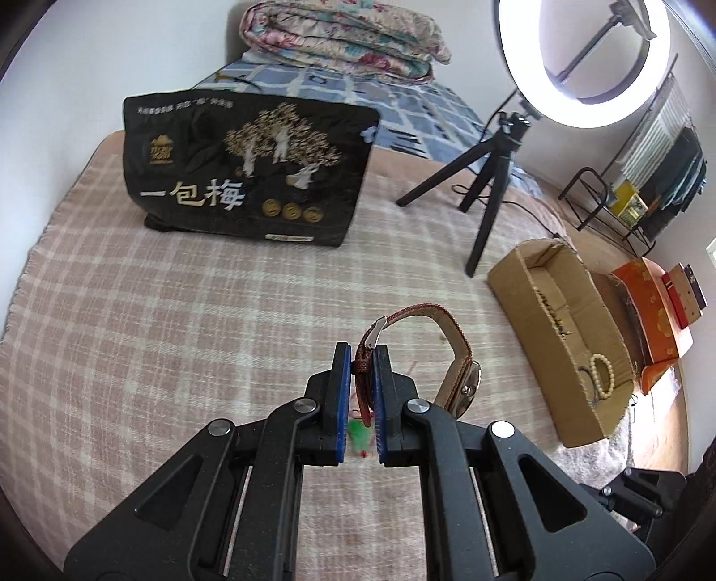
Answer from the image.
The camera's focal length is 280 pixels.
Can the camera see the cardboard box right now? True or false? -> True.
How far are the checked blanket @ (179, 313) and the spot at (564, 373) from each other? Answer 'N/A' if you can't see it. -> 376 mm.
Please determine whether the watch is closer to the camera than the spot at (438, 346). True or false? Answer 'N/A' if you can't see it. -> True.
